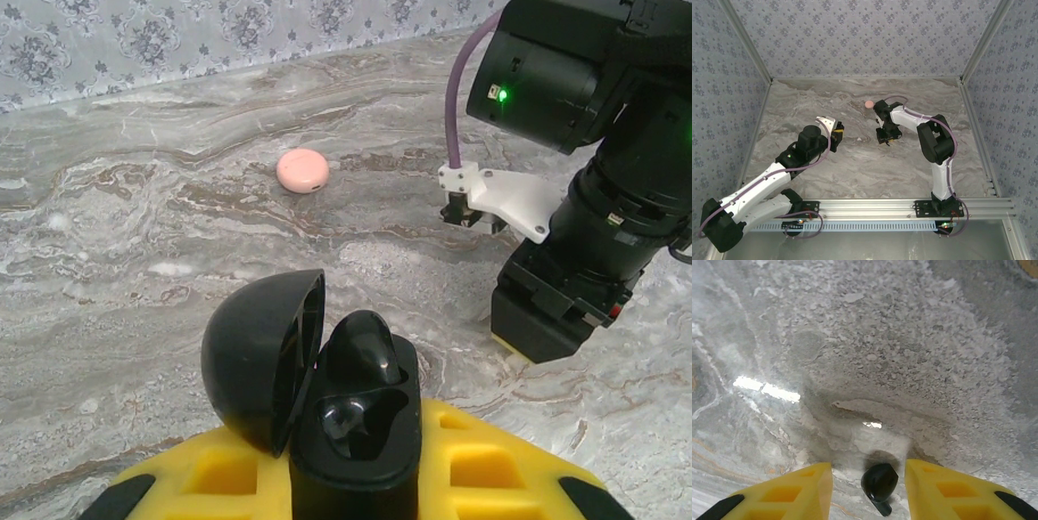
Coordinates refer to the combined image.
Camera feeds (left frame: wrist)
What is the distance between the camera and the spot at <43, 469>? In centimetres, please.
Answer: I'd say 26.0 centimetres.
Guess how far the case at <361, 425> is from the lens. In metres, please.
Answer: 0.074 metres, roughly.
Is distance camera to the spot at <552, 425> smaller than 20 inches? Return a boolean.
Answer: True
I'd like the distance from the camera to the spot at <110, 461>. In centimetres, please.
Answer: It's about 26.5 centimetres away.
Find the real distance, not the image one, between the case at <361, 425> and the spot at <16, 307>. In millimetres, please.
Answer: About 346 millimetres apart.
